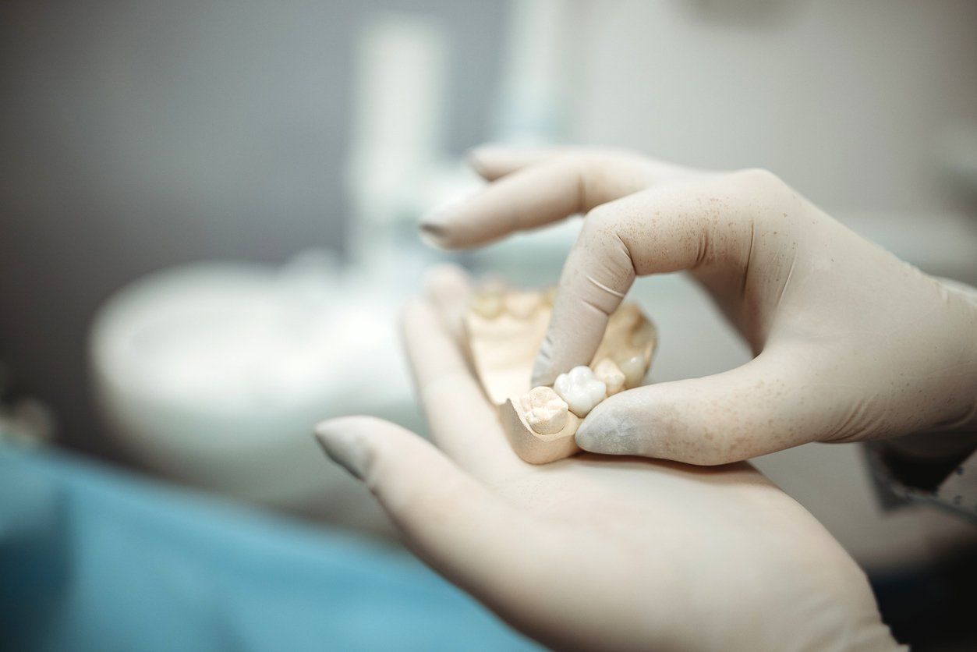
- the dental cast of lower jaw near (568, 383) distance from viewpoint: 8.0 in
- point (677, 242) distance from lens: 7.7 in
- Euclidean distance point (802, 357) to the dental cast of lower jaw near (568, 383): 2.5 in
